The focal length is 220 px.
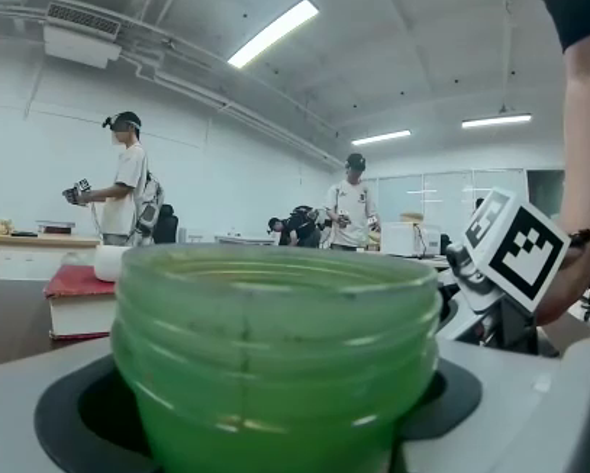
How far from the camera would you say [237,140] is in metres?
3.62

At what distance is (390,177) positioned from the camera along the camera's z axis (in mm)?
5108

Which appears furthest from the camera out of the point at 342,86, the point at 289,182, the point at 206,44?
the point at 289,182

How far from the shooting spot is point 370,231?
2303 mm

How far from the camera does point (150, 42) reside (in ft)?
5.95

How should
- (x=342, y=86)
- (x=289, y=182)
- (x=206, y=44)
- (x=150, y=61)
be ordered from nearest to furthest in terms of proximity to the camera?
(x=150, y=61)
(x=206, y=44)
(x=342, y=86)
(x=289, y=182)

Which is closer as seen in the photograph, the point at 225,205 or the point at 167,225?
the point at 167,225

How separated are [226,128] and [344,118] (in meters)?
2.91

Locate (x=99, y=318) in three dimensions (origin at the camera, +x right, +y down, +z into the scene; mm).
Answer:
(-213, 95, 180)

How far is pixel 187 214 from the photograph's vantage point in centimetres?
306.5

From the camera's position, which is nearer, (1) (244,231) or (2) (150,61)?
(2) (150,61)

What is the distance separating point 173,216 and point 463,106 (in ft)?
19.16

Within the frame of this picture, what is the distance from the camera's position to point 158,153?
2.63 m

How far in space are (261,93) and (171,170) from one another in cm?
234.8

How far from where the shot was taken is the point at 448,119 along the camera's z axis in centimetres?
415.3

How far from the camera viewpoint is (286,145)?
4596 millimetres

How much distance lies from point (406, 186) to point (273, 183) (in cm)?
313.8

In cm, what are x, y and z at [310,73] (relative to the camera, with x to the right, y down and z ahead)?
(33.0, -286.7, 328.6)

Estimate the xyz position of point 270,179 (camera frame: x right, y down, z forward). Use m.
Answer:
(-0.493, -1.165, 4.301)

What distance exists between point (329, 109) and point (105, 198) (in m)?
4.76

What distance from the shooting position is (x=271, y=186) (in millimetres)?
4336

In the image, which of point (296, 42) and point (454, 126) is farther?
point (454, 126)

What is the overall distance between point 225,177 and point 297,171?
195.8cm
